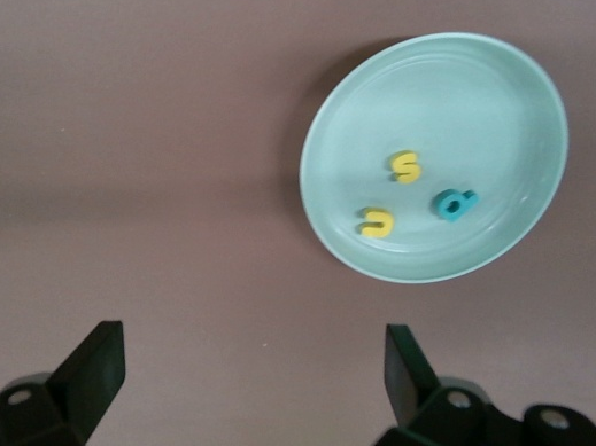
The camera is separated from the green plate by 33.0 cm.
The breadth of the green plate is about 19.8 cm.
